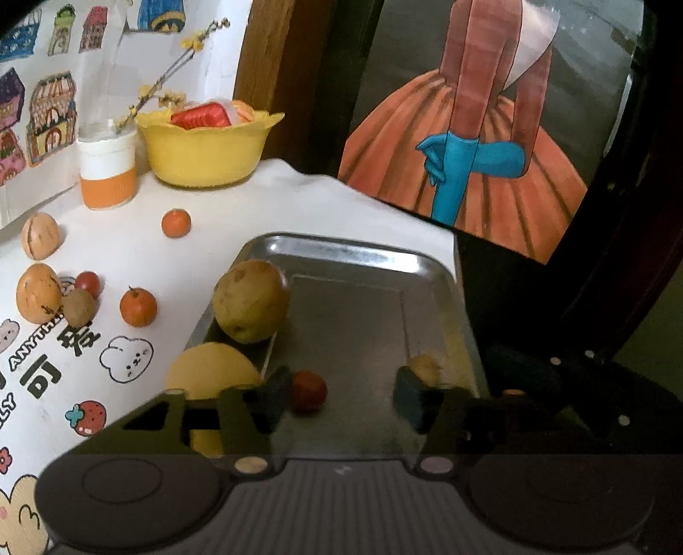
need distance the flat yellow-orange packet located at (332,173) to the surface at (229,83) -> I can't answer that: there isn't a flat yellow-orange packet in the photo.
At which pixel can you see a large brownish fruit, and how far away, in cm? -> (251,301), 18.7 centimetres
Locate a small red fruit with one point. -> (307,391)
